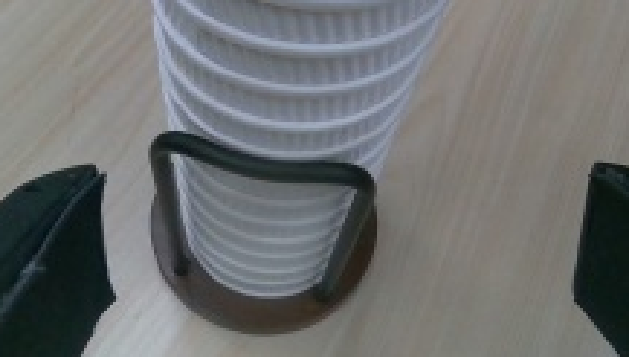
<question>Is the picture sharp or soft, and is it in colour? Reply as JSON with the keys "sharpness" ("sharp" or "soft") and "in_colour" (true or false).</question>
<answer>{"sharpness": "soft", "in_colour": true}</answer>
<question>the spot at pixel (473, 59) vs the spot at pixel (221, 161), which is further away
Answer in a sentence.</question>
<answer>The spot at pixel (473, 59) is the more distant one.</answer>
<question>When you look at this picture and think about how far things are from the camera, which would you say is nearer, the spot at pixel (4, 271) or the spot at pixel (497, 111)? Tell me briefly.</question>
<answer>Going with the spot at pixel (4, 271).</answer>
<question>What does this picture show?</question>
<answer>A stack of white ribbed cups stands in a holder with a round brown base and a dark bent bar, on a pale wood-grain surface between two dark gripper fingers.</answer>
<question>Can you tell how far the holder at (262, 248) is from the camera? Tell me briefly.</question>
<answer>9.1 inches, roughly.</answer>
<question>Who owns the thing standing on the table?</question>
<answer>The photo can't tell me who owns it.</answer>
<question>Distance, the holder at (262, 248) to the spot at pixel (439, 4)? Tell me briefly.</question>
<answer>Just about 4.7 inches.</answer>
